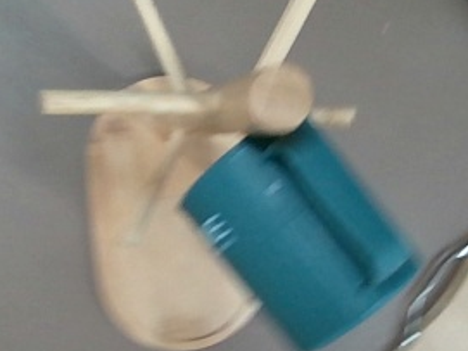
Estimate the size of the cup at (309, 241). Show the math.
Real span ≈ 9.4 cm
Edge pixels: (236, 148), (367, 316)
Span in the image = √((367 - 236)² + (316 - 148)²) = 213 px
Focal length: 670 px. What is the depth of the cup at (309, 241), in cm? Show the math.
Distance from the camera = focal length · real span / span in the image = 670 · 9.4 / 213 = 29.6 cm
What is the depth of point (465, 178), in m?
0.58
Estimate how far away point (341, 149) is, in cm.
55.9
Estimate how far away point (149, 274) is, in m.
0.54
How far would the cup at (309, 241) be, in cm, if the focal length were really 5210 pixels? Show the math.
Distance from the camera = focal length · real span / span in the image = 5210 · 9.4 / 213 = 229.9 cm
